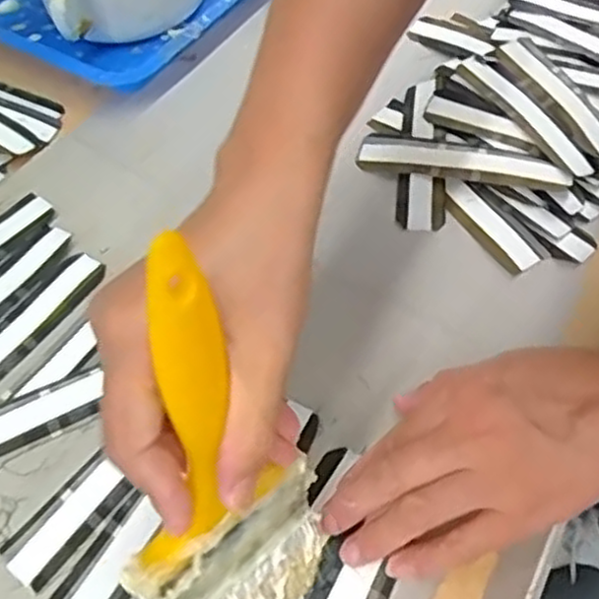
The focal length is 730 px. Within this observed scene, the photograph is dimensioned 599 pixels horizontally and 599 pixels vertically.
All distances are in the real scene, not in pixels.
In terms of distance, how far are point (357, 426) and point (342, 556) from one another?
0.210 ft

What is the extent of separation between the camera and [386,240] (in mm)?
454

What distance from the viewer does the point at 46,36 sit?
1.933 ft

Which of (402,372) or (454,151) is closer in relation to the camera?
(402,372)

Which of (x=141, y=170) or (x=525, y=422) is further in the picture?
(x=141, y=170)

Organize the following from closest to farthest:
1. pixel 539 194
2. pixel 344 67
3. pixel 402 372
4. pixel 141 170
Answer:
1. pixel 344 67
2. pixel 402 372
3. pixel 539 194
4. pixel 141 170

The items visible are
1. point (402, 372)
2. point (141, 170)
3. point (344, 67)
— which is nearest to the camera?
point (344, 67)

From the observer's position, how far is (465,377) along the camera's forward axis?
35.0cm

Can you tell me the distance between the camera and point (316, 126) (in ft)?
0.904

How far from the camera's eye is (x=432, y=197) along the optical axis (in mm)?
465

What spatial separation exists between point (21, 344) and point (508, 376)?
274 mm

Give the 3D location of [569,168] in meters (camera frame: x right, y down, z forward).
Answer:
(0.178, -0.086, 0.460)

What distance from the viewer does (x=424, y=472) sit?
0.325 metres

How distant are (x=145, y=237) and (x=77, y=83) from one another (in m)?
0.164

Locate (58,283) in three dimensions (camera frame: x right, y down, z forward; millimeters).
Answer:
(-146, -13, 454)

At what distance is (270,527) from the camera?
1.031ft

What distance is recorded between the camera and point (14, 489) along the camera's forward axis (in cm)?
38.7

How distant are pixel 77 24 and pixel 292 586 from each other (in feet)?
1.372

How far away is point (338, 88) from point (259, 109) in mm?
35

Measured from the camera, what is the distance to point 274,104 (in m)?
0.275

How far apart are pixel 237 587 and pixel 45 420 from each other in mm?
149

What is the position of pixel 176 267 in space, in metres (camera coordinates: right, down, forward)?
(-0.037, -0.011, 0.225)

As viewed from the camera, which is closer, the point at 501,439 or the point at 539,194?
the point at 501,439
